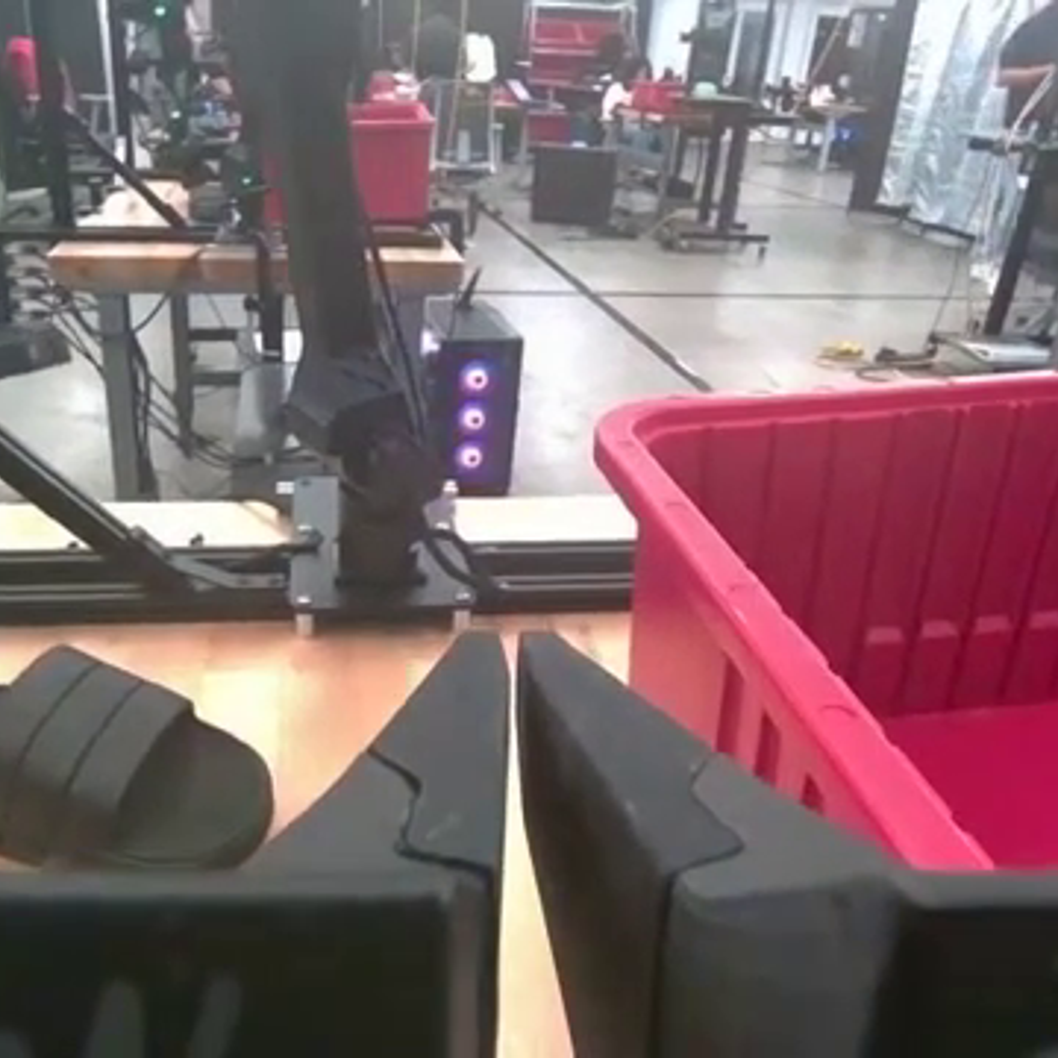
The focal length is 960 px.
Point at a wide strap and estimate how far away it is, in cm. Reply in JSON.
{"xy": [80, 721], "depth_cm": 45.7}
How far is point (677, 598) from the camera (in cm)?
39.4
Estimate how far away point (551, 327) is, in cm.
441.3
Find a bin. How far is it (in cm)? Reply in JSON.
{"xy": [1000, 592], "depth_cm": 52.6}
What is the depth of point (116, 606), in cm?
64.7
